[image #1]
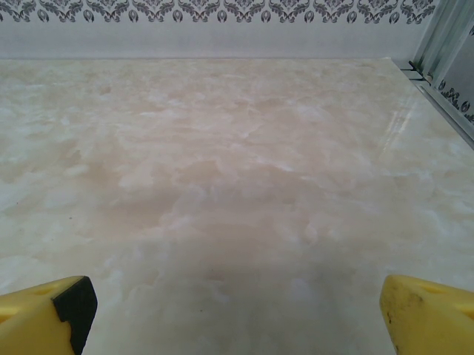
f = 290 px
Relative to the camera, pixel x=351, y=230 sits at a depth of 21 cm.
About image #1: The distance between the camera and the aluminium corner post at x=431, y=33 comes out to 41 cm.
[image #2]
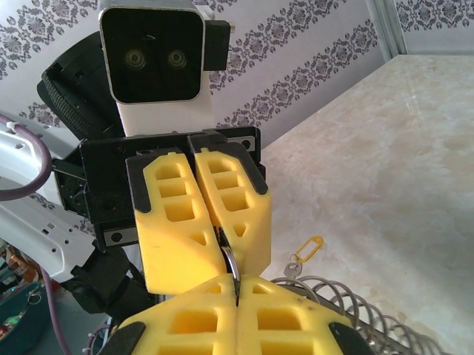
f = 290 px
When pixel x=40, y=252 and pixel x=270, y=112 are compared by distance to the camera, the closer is pixel x=40, y=252.
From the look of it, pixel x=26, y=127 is 28 cm from the camera.
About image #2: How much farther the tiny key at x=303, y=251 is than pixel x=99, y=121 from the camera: 20 cm.
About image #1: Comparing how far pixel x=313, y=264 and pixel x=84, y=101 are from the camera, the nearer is pixel x=313, y=264.
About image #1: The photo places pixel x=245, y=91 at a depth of 34 cm.
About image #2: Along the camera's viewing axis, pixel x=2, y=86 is 59 cm out.
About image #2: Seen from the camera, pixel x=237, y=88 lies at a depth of 70 cm.
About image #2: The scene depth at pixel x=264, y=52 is 68 cm.
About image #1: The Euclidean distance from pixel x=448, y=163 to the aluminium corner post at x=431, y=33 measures 26 cm.
